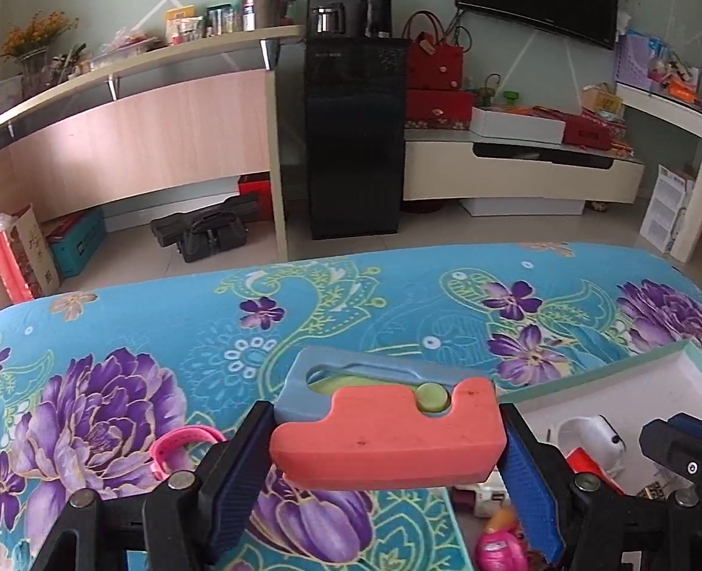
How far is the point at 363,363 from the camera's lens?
120 mm

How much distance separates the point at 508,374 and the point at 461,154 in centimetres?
114.8

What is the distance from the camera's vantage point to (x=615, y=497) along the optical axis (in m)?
0.056

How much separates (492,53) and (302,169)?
39.79 inches

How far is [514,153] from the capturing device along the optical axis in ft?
4.238

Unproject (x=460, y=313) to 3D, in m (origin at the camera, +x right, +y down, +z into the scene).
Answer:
(0.102, 0.026, 0.335)

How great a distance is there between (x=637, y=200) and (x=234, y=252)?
2.342 m

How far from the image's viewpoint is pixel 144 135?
3.719 feet

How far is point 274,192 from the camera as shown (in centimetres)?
93.5

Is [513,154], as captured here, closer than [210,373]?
No

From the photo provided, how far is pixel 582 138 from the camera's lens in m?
1.355

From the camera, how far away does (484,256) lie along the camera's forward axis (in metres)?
0.409

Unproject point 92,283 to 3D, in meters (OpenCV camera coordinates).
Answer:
(-0.984, -0.023, 1.151)

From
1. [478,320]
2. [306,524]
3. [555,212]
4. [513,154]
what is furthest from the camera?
[555,212]

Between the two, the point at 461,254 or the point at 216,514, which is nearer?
the point at 216,514

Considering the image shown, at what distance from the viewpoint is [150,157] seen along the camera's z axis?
1.191 m

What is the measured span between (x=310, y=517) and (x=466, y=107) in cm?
149.1
